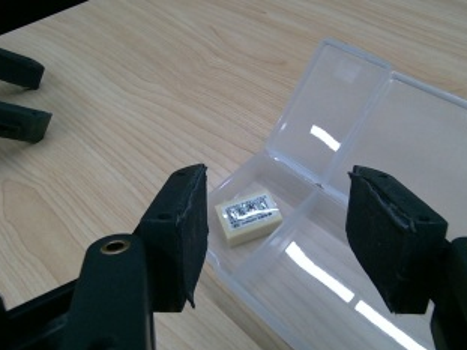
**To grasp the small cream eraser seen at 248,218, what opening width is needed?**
0.033m

